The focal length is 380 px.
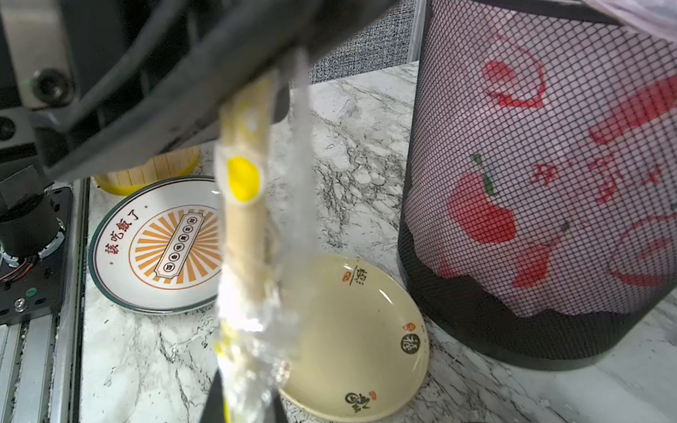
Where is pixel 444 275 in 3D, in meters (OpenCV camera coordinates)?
(0.086, 0.050, 0.371)

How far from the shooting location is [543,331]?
34.9cm

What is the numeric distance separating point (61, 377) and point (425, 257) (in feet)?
1.133

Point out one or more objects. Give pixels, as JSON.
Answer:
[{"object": "packaging", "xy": [259, 349]}]

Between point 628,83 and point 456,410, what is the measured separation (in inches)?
9.49

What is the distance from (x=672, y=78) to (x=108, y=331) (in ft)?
1.402

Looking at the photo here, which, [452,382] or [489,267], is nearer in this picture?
[489,267]

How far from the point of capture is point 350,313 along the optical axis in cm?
38.6

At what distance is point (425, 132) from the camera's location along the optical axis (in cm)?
32.6

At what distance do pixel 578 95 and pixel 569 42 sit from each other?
2.7 cm

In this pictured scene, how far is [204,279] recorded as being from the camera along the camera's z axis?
0.388 metres

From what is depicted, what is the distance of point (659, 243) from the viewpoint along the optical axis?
284mm

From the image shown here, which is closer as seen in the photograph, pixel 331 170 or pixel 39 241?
pixel 39 241

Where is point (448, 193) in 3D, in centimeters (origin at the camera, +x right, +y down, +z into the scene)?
(7.8, -1.4, 31.8)

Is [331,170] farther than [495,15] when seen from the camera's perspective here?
Yes

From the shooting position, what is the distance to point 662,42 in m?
0.199

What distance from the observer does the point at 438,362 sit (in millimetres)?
368

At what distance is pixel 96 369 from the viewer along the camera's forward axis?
314 mm
